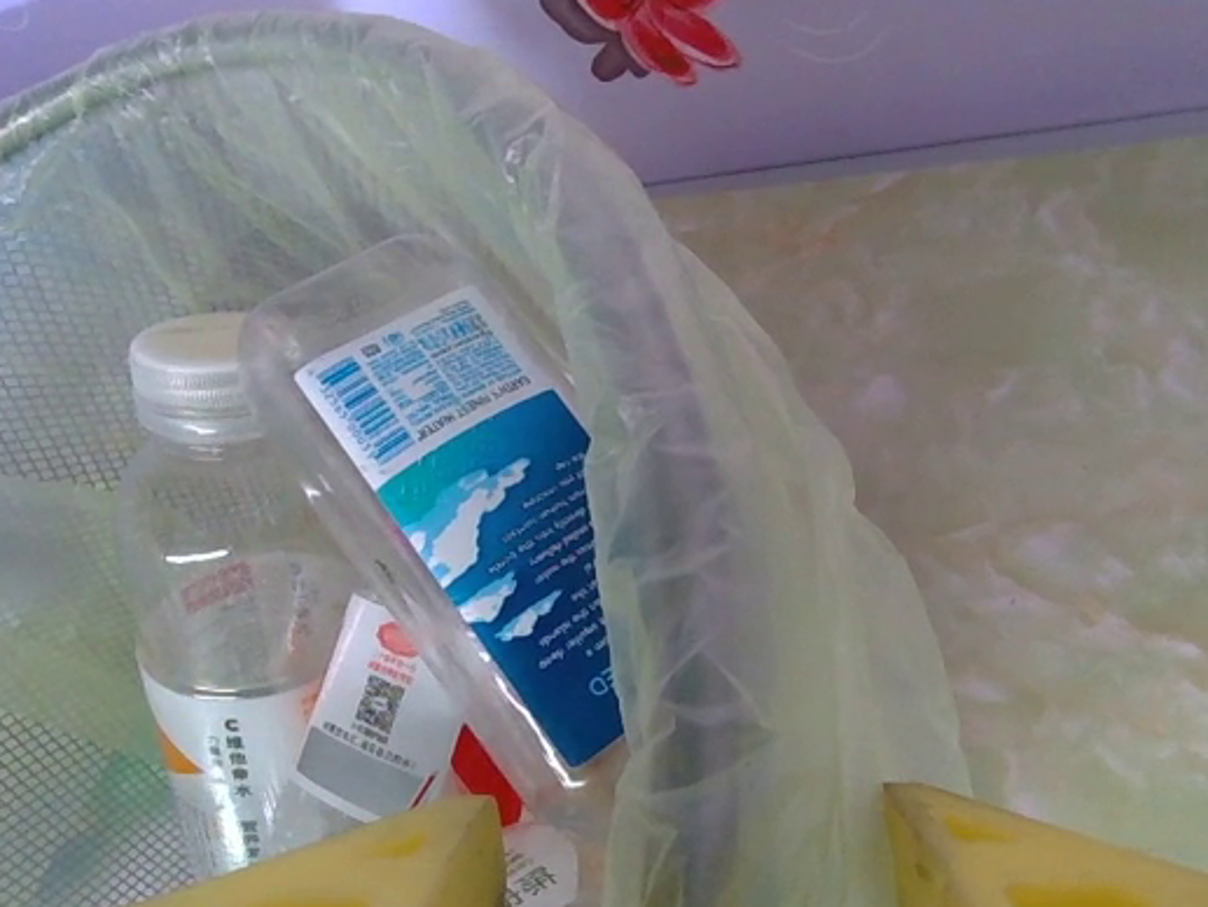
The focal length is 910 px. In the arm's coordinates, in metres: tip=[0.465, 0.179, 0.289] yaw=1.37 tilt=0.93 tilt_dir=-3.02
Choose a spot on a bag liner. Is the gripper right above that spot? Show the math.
Bag liner: at (732, 688)
Spot straight below the gripper: (684, 832)
Gap right in the picture ≈ 0.011 m
Gap up in the picture ≈ 0.011 m
Picture right, in the arm's axes = (cos(yaw), sin(yaw)) = (cos(1.37), sin(1.37)) = (0.199, 0.980)
Picture up, in the arm's axes = (-sin(yaw), cos(yaw)) = (-0.980, 0.199)
Move = gap right * picture right + gap up * picture up = 0.011 * (0.199, 0.980) + 0.011 * (-0.980, 0.199) = (-0.009, 0.013) m
Target = tip + move = (0.465, 0.179) + (-0.009, 0.013) = (0.456, 0.192) m
Distance to move = sqrt((-0.009)^2 + 0.013^2) = 0.016 m
Lined up (within 0.02 m)? 0.016 < 0.02, so yes
